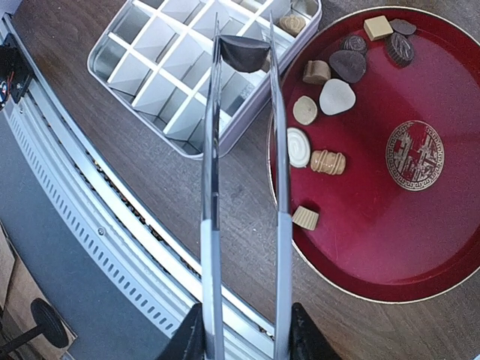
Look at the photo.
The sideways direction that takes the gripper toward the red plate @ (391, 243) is right.
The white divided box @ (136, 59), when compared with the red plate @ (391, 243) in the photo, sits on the left.
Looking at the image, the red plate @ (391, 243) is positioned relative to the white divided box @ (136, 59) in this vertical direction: down.
